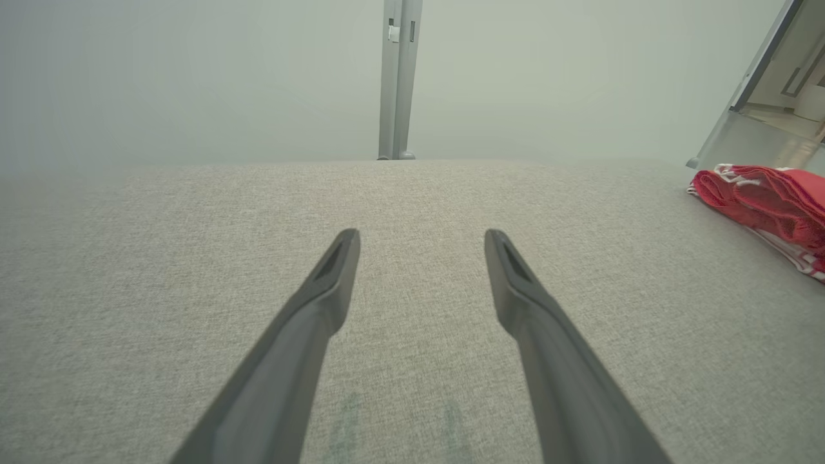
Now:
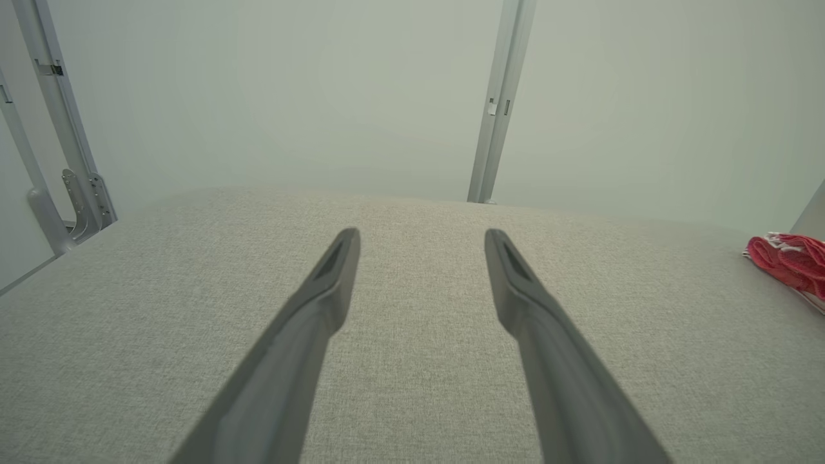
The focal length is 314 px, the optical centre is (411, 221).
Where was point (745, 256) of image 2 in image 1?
[691, 193]
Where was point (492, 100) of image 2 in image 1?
[392, 22]
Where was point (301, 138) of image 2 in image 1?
[132, 91]
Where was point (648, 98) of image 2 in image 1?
[571, 16]
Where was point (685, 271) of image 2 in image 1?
[642, 224]
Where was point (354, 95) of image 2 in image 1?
[196, 19]
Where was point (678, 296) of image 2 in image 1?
[645, 264]
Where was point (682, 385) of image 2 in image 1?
[687, 423]
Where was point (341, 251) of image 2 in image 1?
on the gripper
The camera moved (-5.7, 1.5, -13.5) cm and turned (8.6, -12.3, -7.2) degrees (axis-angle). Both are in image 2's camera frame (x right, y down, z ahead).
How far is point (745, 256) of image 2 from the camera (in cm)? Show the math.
Match in image 1: (691, 193)
Lens distortion: too large to triangulate
Depth ≈ 44.4 cm
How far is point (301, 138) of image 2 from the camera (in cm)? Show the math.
Match in image 1: (132, 91)
Lens distortion: too large to triangulate
Depth ≈ 77.3 cm
